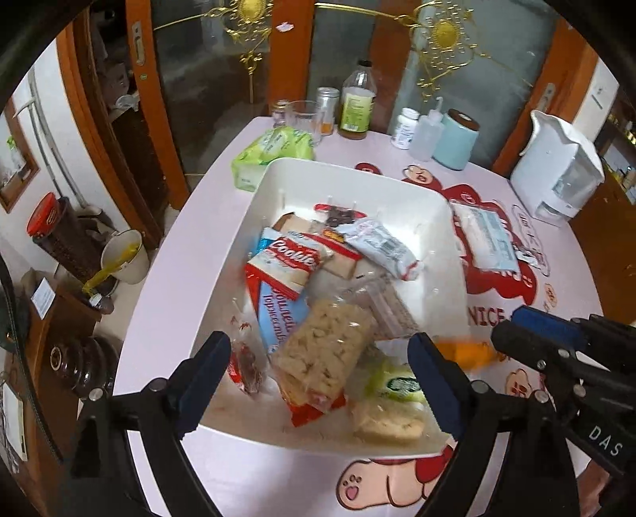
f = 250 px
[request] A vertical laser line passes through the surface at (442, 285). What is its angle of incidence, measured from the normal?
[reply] about 88 degrees
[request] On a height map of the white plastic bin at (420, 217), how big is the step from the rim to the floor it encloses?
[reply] about 8 centimeters
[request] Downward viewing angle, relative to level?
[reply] about 56 degrees
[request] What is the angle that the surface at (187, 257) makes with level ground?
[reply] about 0 degrees
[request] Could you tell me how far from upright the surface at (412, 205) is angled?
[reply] about 3 degrees
